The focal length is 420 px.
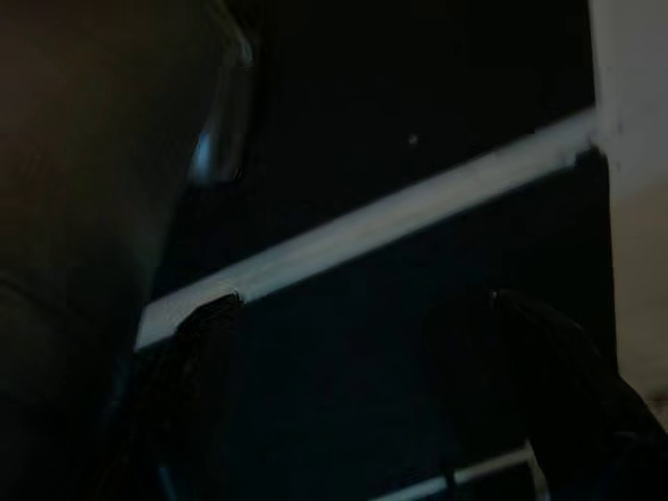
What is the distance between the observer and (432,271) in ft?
1.81

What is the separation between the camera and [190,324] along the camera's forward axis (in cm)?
8.4

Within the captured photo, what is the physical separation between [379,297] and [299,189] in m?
0.18

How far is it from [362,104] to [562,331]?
1.399 ft

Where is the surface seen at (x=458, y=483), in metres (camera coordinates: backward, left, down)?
(-0.678, -0.200, 0.384)

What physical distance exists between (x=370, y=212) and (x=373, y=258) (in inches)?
2.39

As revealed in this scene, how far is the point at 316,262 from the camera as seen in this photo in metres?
0.53

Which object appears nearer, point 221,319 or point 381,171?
point 221,319

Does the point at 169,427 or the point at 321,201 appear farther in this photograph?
the point at 321,201

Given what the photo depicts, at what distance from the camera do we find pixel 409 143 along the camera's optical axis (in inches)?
19.53

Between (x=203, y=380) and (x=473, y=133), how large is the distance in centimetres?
49.3

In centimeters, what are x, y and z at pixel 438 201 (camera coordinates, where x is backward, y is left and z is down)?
(-52.4, -12.9, -5.4)

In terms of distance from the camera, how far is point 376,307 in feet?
1.84

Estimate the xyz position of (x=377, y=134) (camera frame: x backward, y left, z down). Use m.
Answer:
(-0.486, -0.049, -0.128)

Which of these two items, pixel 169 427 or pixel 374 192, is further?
pixel 374 192

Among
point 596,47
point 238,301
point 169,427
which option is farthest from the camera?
point 596,47

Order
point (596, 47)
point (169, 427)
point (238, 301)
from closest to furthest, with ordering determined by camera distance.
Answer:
point (169, 427)
point (238, 301)
point (596, 47)

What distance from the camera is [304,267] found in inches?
20.99

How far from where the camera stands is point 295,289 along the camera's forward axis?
542 millimetres

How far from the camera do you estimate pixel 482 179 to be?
20.57 inches

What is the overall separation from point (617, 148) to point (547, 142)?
10.3 centimetres

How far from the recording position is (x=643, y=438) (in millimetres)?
63
